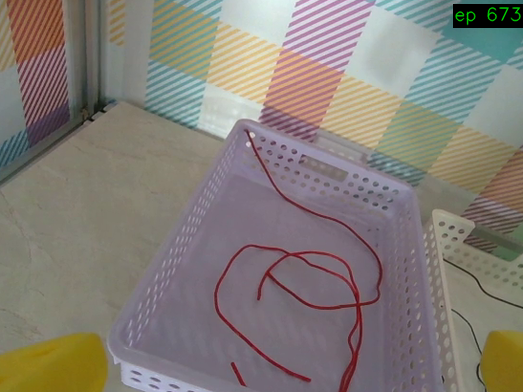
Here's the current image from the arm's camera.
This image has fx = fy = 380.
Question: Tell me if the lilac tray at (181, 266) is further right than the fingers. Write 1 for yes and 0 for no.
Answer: 0

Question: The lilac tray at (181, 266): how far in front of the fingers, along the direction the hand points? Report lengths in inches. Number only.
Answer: 10

